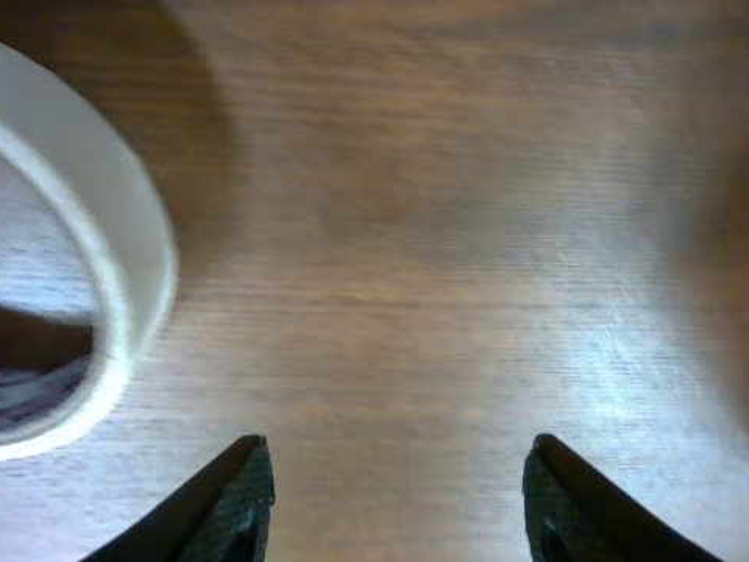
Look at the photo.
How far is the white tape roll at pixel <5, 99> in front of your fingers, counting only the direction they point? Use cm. 2.2 centimetres.
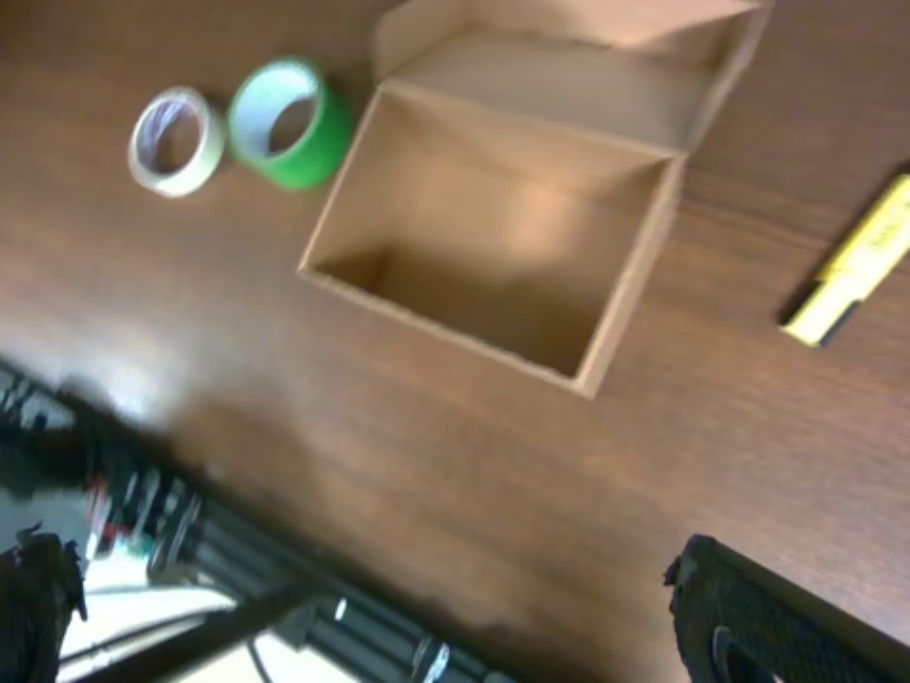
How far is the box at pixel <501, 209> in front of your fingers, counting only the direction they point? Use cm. 38.8 centimetres.
